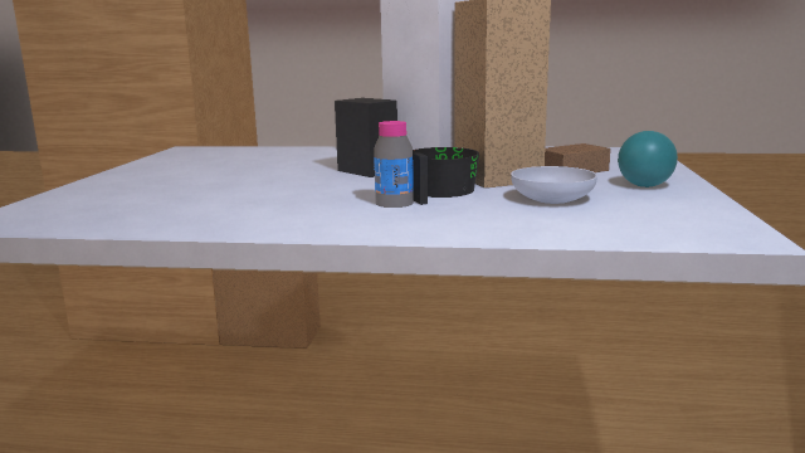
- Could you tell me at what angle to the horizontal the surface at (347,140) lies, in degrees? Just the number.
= 90
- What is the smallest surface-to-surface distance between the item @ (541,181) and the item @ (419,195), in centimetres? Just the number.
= 9.4
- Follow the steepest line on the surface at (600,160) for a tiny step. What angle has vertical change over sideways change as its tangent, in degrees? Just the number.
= 90
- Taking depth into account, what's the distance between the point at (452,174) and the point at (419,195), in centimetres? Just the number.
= 5.1
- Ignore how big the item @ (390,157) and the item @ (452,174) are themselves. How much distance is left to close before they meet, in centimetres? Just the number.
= 1.8
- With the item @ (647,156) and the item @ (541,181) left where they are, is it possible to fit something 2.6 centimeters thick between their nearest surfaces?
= yep
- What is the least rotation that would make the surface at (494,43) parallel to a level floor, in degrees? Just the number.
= 90
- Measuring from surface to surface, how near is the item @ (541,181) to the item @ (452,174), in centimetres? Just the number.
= 4.4
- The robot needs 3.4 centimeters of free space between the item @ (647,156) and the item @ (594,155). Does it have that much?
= yep
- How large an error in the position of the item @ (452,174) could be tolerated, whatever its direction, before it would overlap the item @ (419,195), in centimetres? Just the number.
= 1.2
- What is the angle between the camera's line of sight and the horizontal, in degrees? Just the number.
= 16
